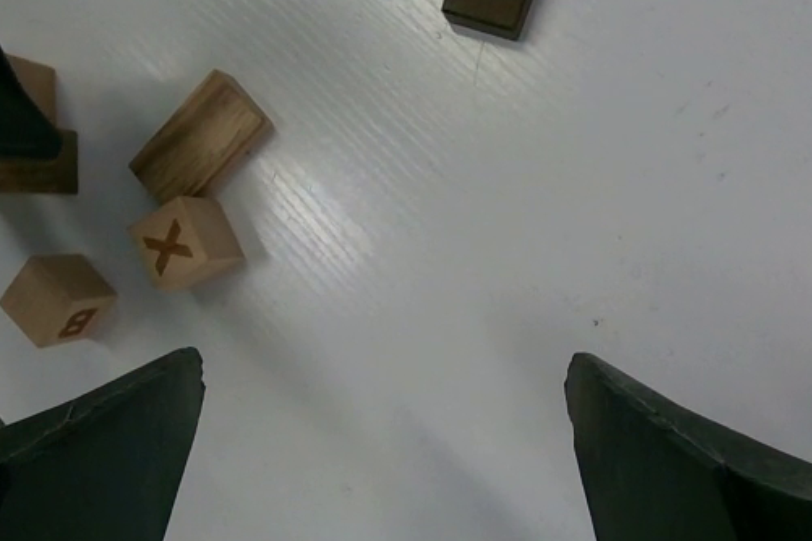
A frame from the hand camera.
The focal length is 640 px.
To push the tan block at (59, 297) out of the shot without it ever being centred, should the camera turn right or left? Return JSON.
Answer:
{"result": "right"}
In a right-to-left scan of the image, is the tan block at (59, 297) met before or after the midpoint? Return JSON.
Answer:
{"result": "after"}
